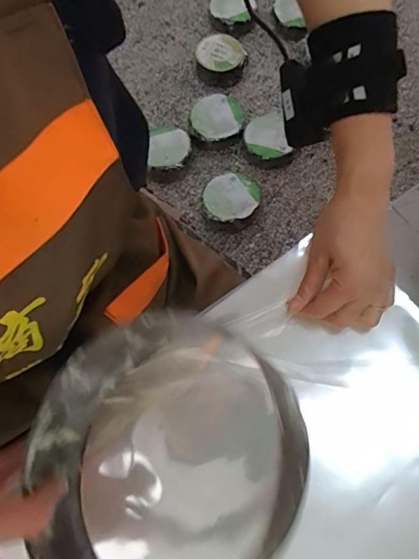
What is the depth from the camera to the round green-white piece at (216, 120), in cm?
136.7
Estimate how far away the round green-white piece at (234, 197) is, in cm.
127.4
